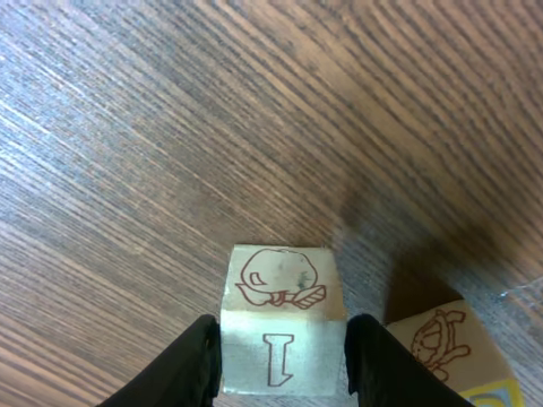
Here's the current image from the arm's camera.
Prompt: What's the depth to the small white letter cube at (279,304)?
Response: 90mm

Prompt: How far is the point at (396,45) from me, looking through this camera?
Response: 86mm

Prompt: What depth does the camera see the point at (276,262) at?
Response: 104mm

Prompt: So how far away from us is the tan cube at (441,344) in this picture?
Response: 108mm

Prompt: How far away from the viewer does the point at (401,184) sit?
Response: 101mm

Prompt: what is distance of the point at (131,180) to the camera
Response: 105mm

